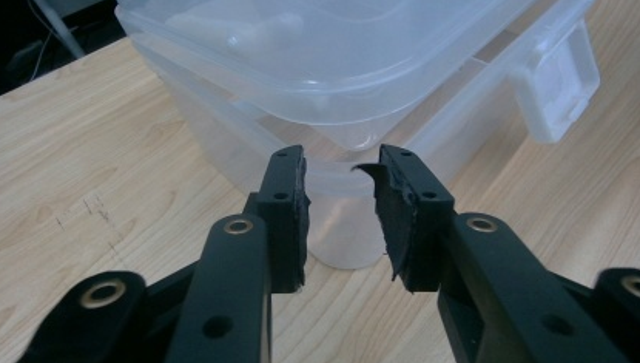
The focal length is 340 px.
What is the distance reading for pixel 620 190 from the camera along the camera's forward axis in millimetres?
227

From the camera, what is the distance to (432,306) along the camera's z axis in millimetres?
191

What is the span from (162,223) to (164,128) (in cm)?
9.9

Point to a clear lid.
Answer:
(316,50)

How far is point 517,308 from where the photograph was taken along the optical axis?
2.11 inches

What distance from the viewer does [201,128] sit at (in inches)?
9.20

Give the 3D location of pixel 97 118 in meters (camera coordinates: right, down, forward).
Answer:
(-0.207, -0.059, 0.310)

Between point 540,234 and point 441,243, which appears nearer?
point 441,243

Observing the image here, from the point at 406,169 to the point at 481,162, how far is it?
0.593ft

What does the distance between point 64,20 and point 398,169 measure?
5.694ft

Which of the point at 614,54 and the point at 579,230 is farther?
the point at 614,54

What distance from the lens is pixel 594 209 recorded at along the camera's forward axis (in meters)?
0.220

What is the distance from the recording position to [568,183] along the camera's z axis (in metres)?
0.233

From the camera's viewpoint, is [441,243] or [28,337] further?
[28,337]

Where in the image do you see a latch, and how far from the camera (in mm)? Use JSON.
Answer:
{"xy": [560, 82], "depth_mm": 202}

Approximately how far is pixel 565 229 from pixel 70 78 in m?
0.465

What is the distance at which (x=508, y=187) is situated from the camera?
0.234 meters

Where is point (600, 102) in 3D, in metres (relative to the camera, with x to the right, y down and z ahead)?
(0.233, -0.065, 0.277)

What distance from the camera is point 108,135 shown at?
0.968ft
